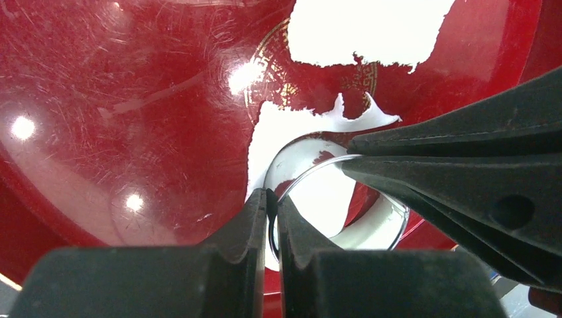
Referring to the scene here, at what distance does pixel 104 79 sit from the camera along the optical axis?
112mm

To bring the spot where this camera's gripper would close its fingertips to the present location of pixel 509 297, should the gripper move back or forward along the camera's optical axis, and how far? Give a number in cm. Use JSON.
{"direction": "forward", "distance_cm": 17.3}

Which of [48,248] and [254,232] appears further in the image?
[48,248]

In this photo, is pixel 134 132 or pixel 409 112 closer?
pixel 134 132

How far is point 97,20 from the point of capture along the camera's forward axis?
104mm

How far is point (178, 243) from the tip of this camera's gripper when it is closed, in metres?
0.058

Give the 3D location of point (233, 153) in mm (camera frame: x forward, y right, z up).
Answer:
(143, -21, 4)

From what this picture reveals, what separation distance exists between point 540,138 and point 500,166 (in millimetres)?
10

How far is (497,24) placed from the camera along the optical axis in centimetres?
15.6

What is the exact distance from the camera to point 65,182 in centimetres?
12.5

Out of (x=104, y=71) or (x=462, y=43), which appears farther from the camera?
(x=462, y=43)

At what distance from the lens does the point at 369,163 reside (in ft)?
0.378

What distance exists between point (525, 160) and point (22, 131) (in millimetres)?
166

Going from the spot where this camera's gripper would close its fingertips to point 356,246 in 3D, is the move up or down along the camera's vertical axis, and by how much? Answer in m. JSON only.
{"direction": "down", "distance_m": 0.028}

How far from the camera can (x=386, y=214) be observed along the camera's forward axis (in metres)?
0.147

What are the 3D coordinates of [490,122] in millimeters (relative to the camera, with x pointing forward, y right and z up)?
(79, 60, 11)

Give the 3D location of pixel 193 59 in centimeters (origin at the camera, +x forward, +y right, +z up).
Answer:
(11.9, -3.4, 4.3)

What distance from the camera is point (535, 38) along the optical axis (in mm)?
166

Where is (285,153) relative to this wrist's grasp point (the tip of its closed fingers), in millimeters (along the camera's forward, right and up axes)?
(0, 7, 22)

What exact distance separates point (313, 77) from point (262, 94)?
26 millimetres

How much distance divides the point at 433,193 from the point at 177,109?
4.11 inches

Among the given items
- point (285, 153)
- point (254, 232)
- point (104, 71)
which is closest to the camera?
point (254, 232)

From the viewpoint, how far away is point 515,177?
2.62 inches

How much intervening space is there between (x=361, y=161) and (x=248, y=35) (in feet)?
0.235

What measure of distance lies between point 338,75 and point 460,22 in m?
0.073

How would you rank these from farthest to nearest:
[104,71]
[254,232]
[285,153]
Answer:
1. [285,153]
2. [104,71]
3. [254,232]

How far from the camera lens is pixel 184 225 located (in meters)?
0.152
